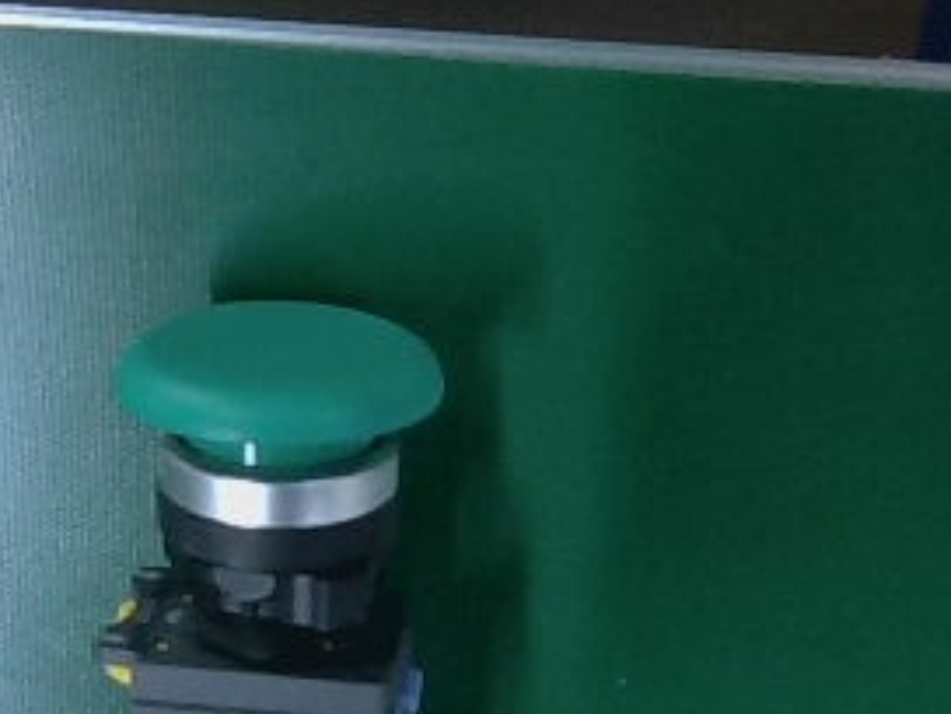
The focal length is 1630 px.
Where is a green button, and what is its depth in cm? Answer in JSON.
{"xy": [270, 383], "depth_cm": 18.6}
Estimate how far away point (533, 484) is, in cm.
21.3
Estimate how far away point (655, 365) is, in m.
0.205
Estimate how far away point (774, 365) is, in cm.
20.4
